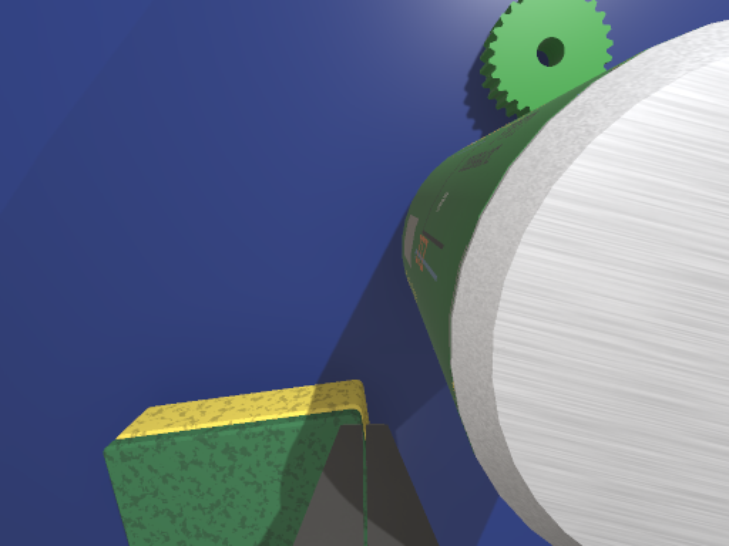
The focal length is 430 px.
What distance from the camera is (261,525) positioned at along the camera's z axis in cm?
14.6

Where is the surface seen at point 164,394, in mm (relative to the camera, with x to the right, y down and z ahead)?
(-79, 48, 171)

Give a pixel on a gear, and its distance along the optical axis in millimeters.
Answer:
(557, 37), 133 millimeters

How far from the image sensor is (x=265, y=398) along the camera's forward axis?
0.528 feet

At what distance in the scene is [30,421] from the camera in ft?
0.572

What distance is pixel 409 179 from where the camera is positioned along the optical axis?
0.505ft

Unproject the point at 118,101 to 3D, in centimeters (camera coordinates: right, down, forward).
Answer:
(-8.6, -6.0, 15.2)

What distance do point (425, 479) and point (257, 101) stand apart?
0.158 m

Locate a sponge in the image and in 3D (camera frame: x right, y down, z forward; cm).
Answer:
[229, 465], at (-4.4, 6.3, 14.2)

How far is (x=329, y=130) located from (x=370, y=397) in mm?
101

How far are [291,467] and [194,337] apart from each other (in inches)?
2.44

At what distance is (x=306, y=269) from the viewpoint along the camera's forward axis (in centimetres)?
16.1

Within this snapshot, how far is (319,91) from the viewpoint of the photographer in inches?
5.88

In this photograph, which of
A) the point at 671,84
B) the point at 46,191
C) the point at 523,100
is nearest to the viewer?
the point at 671,84

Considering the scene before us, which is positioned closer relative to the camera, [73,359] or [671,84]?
[671,84]

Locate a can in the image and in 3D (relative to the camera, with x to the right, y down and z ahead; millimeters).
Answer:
[593, 300], at (26, 3, 48)

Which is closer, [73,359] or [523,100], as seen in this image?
[523,100]

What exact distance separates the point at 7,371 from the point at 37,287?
1.49 inches

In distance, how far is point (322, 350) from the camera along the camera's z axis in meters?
0.166

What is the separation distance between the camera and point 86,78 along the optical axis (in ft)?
0.494
